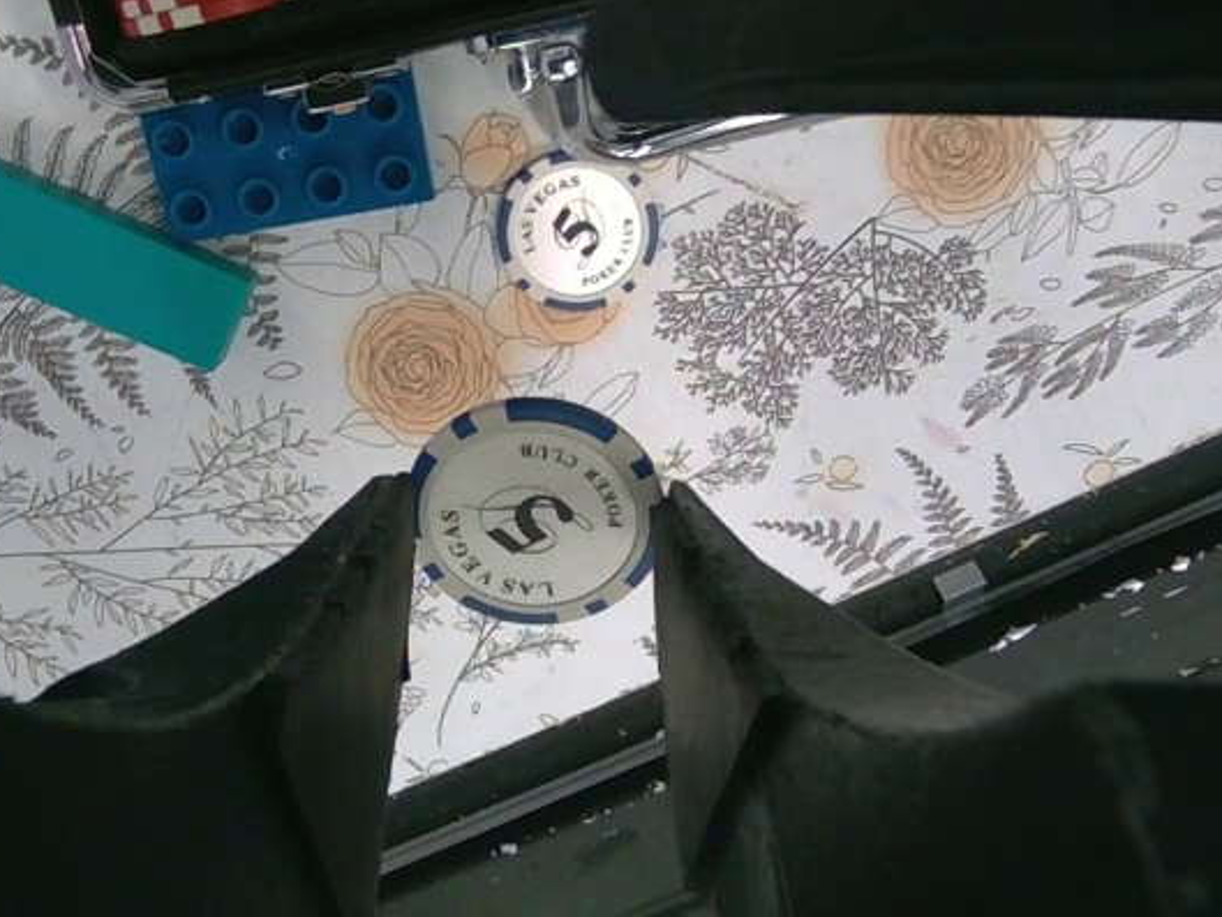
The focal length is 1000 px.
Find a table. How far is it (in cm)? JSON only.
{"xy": [1063, 271], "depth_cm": 25.8}
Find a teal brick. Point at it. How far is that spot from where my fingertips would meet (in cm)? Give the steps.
Where the fingertips would meet: at (530, 498), depth ≈ 14.9 cm
Teal brick: at (79, 255), depth ≈ 23.1 cm
Ahead = object depth - fingertip depth = 23.1 - 14.9 = 8.2 cm
Right of the fingertips ≈ -10.7 cm
Down from the fingertips ≈ -4.6 cm
Distance = √(ahead² + right² + down²) = √(8.2² + (-10.7)² + (-4.6)²) = 14.2 cm
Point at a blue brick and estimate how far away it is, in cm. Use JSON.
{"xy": [287, 148], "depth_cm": 22.9}
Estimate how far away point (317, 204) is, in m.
0.23
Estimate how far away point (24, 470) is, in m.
0.26
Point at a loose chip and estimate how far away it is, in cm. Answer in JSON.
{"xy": [578, 232], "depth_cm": 24.6}
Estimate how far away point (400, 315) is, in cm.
25.2
